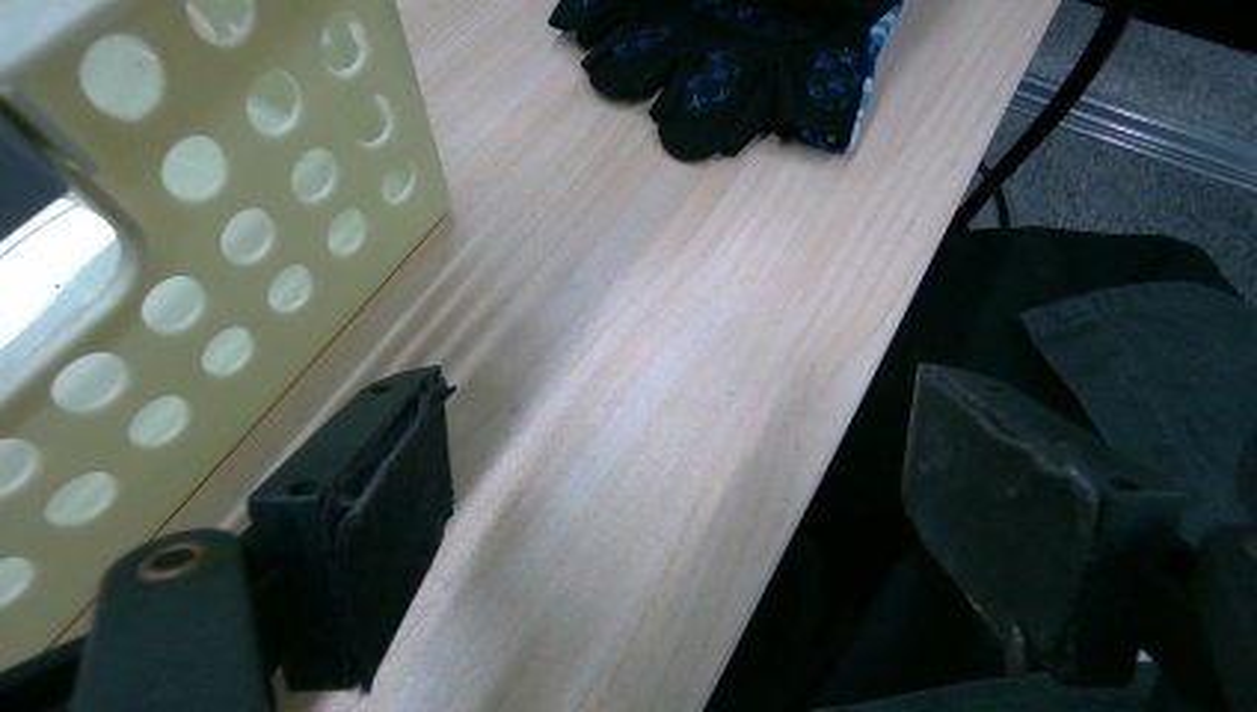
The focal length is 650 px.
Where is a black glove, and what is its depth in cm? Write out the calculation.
Position in the image: (712, 69)
Endpoints: (591, 81), (873, 81)
Apparent size = 873 - 591 = 282 px
Actual size ≈ 7.2 cm
Distance = focal length * actual size / apparent size = 650 * 7.2 / 282 = 16.6 cm
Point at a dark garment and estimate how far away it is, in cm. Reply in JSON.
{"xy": [1068, 369], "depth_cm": 22.4}
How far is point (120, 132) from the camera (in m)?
0.076
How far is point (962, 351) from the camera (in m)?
0.244
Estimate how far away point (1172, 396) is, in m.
0.209
